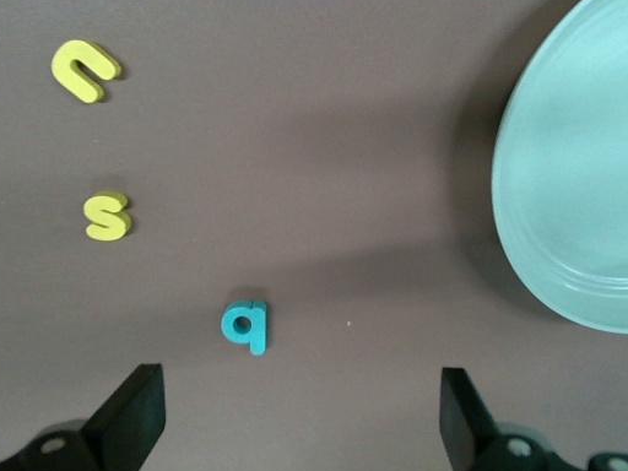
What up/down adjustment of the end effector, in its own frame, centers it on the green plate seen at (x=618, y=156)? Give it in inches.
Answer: 3.0 in up.
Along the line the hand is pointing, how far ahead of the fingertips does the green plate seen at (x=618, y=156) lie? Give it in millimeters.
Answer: 92 mm.
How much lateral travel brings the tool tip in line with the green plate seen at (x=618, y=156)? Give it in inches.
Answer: 6.3 in right.
